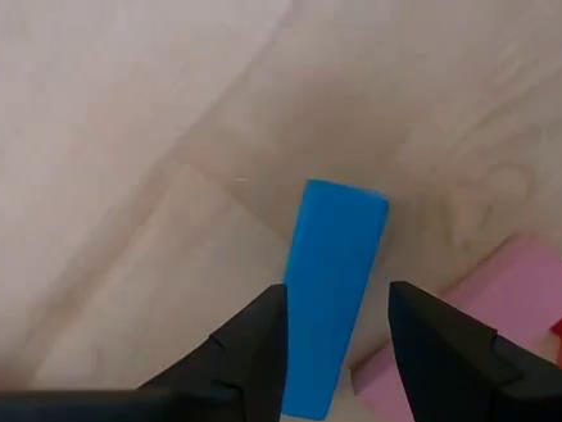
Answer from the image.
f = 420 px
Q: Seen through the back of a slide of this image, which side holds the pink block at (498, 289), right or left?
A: left
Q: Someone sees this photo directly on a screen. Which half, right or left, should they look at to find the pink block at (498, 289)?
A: right
